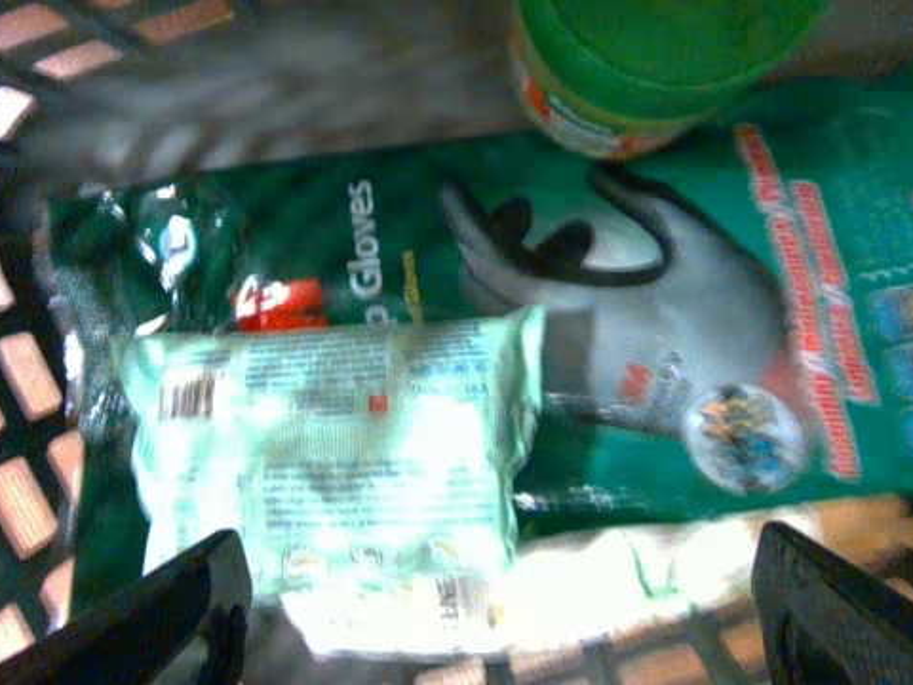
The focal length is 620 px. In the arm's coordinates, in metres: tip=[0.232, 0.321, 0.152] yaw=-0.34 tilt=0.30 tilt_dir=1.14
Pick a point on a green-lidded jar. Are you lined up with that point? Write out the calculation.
Green-lidded jar: pixel (628, 65)
Going straight down, the gripper lands at: (495, 437)
Error right in the picture ≈ 0.026 m
Error up in the picture ≈ 0.085 m
Picture right, in the arm's axes = (cos(yaw), sin(yaw)) = (cos(-0.34), sin(-0.34)) = (0.943, -0.333)
Picture up, in the arm's axes = (-sin(yaw), cos(yaw)) = (0.333, 0.943)
Move = error right × picture right + error up × picture up = 0.026 × (0.943, -0.333) + 0.085 × (0.333, 0.943) = (0.053, 0.071) m
New position = tip + move = (0.232, 0.321) + (0.053, 0.071) = (0.285, 0.392) m
Length of the move = √(0.053² + 0.071²) = 0.089 m
Lined up (within 0.02 m)? 0.089 ≥ 0.02, so no
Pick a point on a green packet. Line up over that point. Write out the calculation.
Green packet: pixel (790, 364)
Going straight down, the gripper lands at: (495, 437)
Error right in the picture ≈ 0.088 m
Error up in the picture ≈ 0.014 m
Picture right, in the arm's axes = (cos(yaw), sin(yaw)) = (cos(-0.34), sin(-0.34)) = (0.943, -0.333)
Picture up, in the arm's axes = (-sin(yaw), cos(yaw)) = (0.333, 0.943)
Move = error right × picture right + error up × picture up = 0.088 × (0.943, -0.333) + 0.014 × (0.333, 0.943) = (0.088, -0.016) m
New position = tip + move = (0.232, 0.321) + (0.088, -0.016) = (0.320, 0.305) m
Length of the move = √(0.088² + (-0.016)²) = 0.089 m
Already lined up (within 0.02 m)? 0.089 ≥ 0.02, so no
